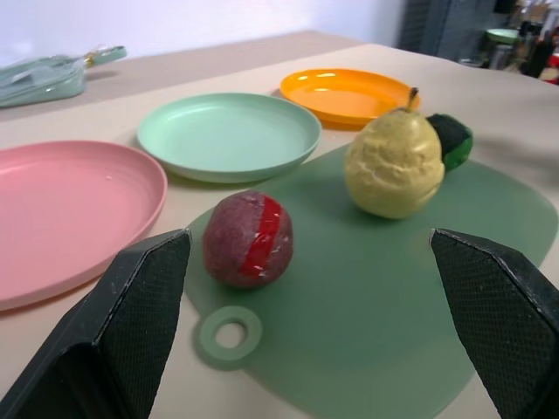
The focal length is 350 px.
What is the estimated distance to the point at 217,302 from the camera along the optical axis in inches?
8.18

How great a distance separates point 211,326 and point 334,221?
0.129 m

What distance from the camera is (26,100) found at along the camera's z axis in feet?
1.463

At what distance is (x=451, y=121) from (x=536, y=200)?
0.109 m

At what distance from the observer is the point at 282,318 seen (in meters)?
0.201

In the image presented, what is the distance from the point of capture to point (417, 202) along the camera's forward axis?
9.79 inches

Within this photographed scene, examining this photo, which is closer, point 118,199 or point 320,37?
point 118,199

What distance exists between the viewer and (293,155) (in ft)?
1.157

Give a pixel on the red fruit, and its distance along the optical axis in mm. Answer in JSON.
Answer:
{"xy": [248, 238], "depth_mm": 189}

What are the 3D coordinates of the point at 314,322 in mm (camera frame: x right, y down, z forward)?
(20, 65, 200)

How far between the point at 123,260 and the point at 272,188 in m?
0.237

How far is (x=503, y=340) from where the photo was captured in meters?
0.069

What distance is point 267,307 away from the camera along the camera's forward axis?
0.677 feet

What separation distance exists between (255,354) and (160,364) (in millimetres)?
113

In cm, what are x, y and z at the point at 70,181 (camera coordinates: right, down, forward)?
(-18.3, -2.6, 29.9)

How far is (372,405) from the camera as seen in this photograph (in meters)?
0.163

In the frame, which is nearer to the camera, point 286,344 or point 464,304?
point 464,304

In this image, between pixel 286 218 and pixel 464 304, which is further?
pixel 286 218
